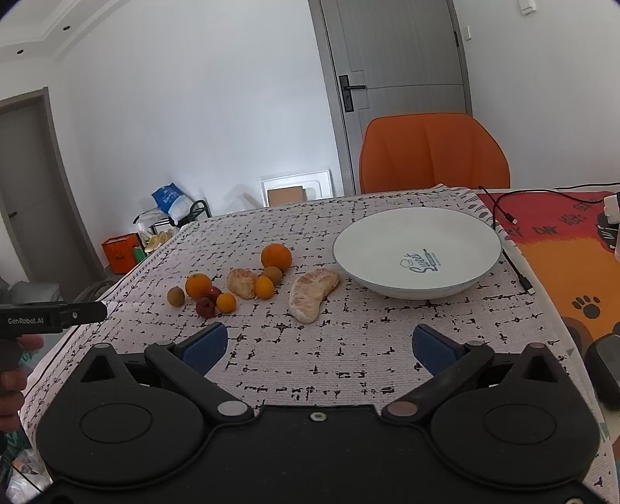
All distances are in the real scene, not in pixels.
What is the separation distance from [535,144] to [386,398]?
1227 mm

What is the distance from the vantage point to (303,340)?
0.28 m

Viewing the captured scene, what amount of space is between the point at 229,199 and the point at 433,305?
1.95 metres

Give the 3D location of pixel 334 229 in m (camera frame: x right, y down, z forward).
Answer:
(0.027, -0.045, 0.484)

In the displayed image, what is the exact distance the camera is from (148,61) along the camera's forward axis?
1516mm

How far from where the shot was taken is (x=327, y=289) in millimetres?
336

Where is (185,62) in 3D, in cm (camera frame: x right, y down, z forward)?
(-92.8, -135.4, 152.7)

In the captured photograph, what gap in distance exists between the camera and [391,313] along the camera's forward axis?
11.42 inches

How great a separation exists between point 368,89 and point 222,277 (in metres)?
1.59

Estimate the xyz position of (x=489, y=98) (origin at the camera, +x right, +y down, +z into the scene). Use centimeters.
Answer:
(91.7, -84.2, 117.7)

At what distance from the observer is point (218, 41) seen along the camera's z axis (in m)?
1.44

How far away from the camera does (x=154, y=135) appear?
1824 millimetres

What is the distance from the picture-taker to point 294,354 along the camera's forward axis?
26.5cm

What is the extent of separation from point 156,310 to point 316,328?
247 mm

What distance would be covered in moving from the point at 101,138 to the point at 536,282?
2.85m

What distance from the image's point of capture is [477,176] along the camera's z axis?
2.525 ft

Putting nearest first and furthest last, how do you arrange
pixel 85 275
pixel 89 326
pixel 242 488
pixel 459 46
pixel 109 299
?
pixel 242 488 < pixel 89 326 < pixel 109 299 < pixel 459 46 < pixel 85 275

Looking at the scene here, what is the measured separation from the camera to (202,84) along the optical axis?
63.56 inches

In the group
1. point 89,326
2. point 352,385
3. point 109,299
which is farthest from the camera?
point 109,299

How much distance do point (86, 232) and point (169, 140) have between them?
4.417 ft

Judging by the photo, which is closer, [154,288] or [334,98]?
[154,288]

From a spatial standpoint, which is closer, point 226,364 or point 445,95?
point 226,364

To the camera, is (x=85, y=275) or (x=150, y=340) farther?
(x=85, y=275)
